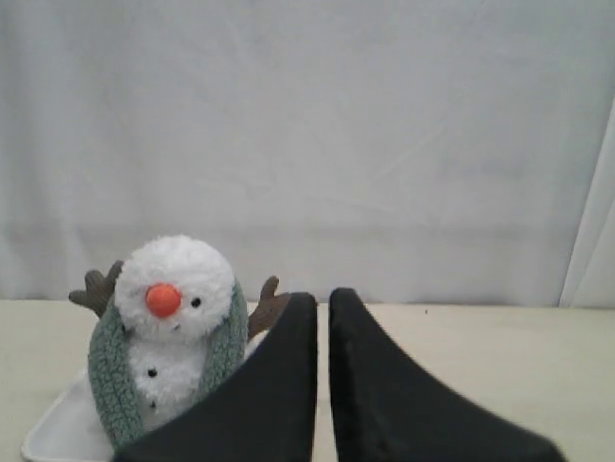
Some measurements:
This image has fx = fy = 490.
Of the two, the point at 83,135 and the snowman at 176,276, which is closest to the camera? Format: JSON Answer: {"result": "snowman at 176,276"}
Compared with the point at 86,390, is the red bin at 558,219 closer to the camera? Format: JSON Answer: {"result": null}
